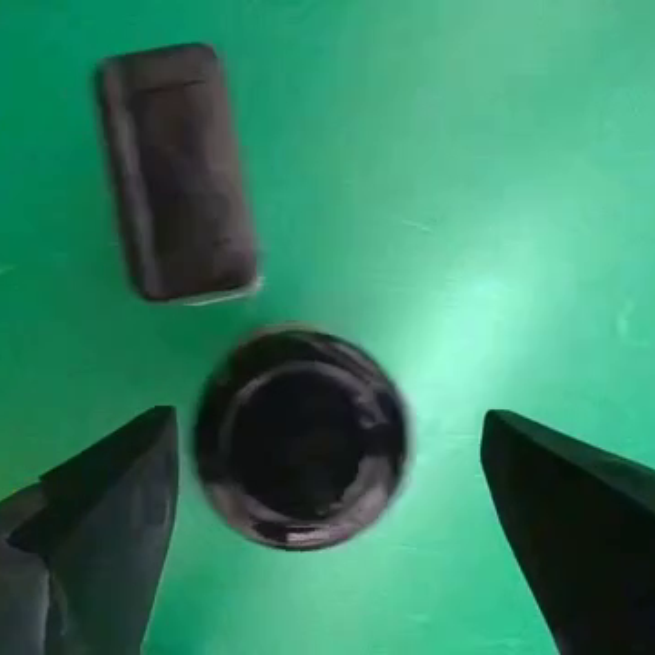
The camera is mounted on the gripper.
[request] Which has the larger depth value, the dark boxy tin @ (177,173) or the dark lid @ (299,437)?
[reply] The dark boxy tin.
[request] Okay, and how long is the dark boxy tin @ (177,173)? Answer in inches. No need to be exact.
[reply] 2 in.
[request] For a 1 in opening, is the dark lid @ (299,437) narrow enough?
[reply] No.
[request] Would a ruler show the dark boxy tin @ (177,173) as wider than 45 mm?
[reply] No.
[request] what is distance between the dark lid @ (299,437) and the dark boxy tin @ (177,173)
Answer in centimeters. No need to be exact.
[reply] 7 cm.
